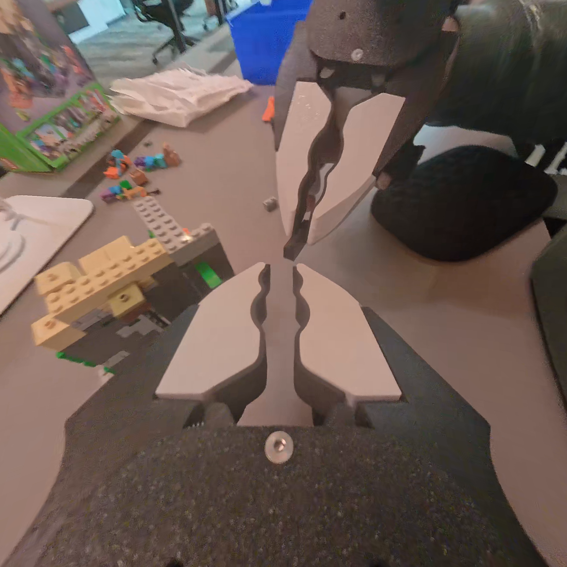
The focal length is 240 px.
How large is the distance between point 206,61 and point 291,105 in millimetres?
737

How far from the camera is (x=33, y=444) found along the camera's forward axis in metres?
0.178

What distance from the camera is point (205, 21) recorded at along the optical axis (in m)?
3.446

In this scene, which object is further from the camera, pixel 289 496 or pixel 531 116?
pixel 531 116

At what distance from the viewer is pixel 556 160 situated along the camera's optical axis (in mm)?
752

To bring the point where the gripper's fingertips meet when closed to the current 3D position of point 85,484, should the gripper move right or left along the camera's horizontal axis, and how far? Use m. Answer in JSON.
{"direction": "left", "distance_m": 0.037}

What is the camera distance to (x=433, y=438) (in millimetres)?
55

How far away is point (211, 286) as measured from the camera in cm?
15.2

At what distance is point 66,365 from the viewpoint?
0.210 metres

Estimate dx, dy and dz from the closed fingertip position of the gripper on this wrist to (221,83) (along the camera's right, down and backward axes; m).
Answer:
(-0.116, -0.373, -0.310)

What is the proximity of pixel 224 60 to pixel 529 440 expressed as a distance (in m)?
0.918

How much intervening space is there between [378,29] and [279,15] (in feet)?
1.421

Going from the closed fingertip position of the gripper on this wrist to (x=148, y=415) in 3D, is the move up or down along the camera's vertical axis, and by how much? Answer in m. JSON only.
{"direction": "down", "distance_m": 0.041}

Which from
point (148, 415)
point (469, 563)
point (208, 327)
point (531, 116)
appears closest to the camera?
point (469, 563)

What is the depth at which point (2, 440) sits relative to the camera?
18.1 cm

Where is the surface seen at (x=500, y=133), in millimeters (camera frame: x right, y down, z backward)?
(212, -147, -233)

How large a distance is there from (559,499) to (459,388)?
0.224ft

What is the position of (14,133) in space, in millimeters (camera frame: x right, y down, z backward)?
(-378, -211, -335)

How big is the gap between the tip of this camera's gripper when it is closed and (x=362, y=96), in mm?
119

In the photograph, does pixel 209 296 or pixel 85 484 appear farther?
pixel 209 296

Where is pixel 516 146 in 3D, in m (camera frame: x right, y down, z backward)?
(0.648, -0.383, -0.662)

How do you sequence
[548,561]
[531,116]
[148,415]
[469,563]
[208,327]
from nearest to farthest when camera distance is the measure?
[469,563], [148,415], [208,327], [548,561], [531,116]

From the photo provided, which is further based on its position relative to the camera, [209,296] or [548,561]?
[548,561]

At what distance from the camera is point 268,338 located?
0.678 ft

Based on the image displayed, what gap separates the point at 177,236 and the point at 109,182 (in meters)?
0.310

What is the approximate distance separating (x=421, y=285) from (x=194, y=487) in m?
0.231

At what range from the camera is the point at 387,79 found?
5.17 inches
